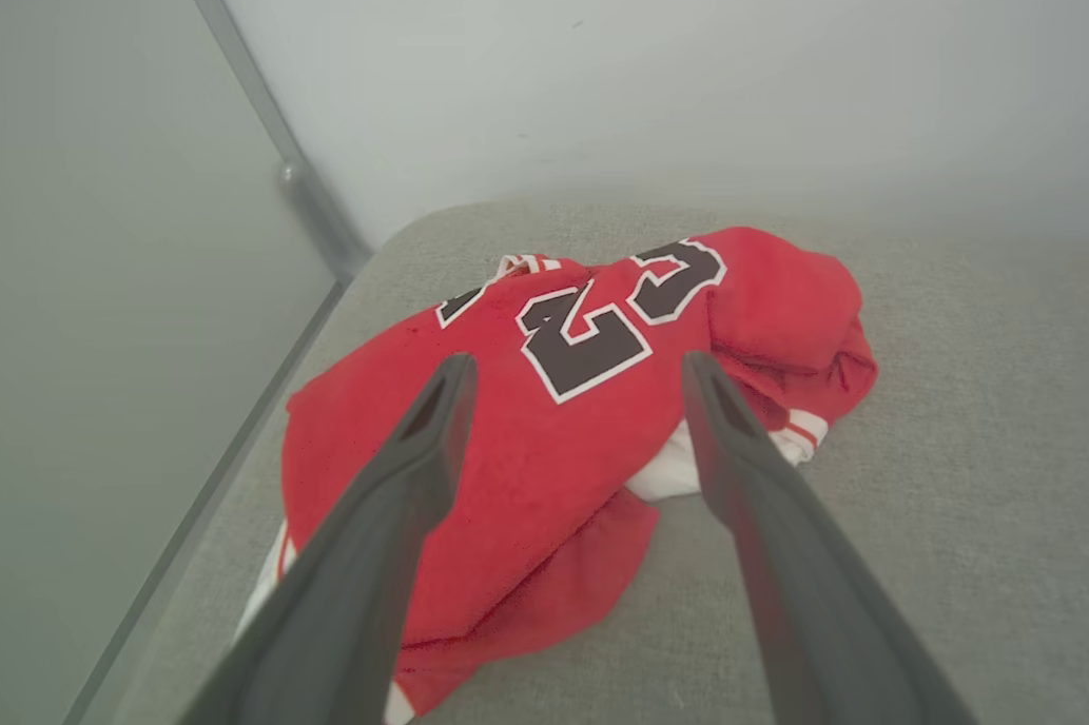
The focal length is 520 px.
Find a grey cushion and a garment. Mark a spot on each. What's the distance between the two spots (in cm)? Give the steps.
Grey cushion: pixel (1043, 476), depth ≈ 21.6 cm
Garment: pixel (579, 334), depth ≈ 21.6 cm
Gap in the image plane ≈ 21.1 cm
Depth gap = 21.6 - 21.6 = 0.0 cm
Straight-line distance = √(gap in the image plane² + depth gap²) = √(21.1² + 0.0²) = 21.1 cm
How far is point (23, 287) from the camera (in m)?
0.335
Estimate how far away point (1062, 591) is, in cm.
18.8
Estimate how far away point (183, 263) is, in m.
0.461
